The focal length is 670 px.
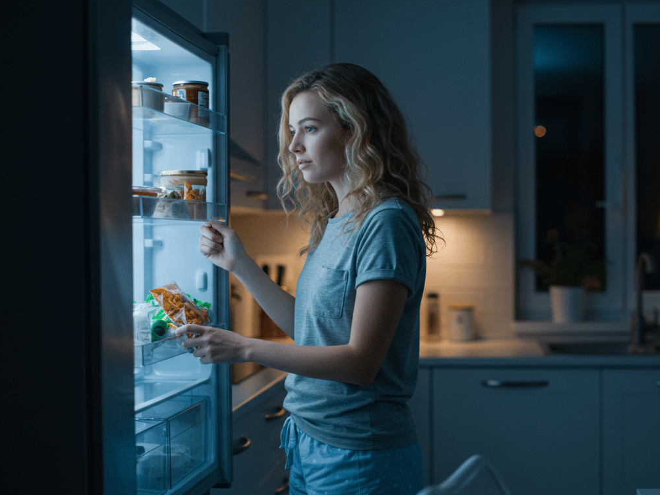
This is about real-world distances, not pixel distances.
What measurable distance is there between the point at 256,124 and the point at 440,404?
4.02ft

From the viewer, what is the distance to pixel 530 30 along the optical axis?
117 inches

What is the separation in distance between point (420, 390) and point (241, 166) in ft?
3.37

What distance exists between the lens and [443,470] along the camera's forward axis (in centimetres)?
243

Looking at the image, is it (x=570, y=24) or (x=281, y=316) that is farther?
(x=570, y=24)

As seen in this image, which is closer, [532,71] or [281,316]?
[281,316]

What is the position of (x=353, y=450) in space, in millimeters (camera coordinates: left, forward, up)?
(-40, 1139, -345)

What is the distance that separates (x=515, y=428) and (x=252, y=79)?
158cm

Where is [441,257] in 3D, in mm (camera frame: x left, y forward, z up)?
(-497, 2962, -44)

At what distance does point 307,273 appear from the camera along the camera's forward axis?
1.26m

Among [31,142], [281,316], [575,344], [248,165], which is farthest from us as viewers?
[575,344]

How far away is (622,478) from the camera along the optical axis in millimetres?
2350

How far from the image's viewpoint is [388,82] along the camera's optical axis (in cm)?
264

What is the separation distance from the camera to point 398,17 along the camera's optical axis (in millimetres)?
2630

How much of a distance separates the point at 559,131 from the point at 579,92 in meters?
0.19

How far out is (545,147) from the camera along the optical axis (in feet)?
9.83

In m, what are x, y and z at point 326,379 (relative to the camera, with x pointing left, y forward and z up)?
(0.01, 1.11, -0.22)

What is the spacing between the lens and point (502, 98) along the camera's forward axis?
2.98 m

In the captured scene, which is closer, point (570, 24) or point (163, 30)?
point (163, 30)

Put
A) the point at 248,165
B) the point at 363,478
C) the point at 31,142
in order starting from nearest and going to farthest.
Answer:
the point at 31,142
the point at 363,478
the point at 248,165

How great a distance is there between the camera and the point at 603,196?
297cm

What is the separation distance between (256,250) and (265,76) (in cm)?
78

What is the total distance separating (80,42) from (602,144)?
2.57 m
